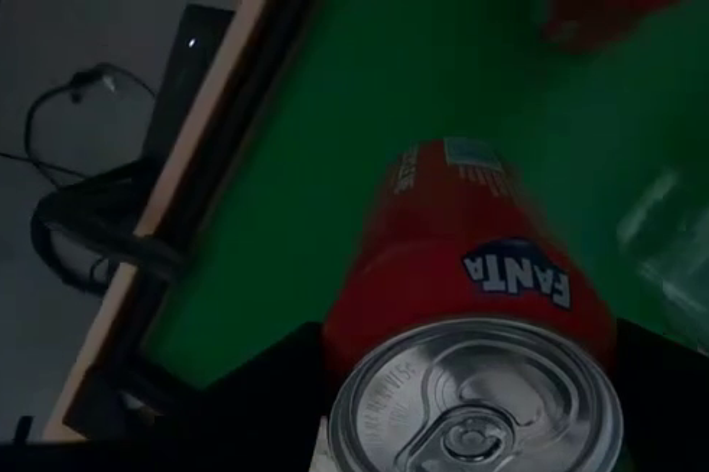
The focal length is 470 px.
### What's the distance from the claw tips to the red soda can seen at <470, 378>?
2.6 cm.

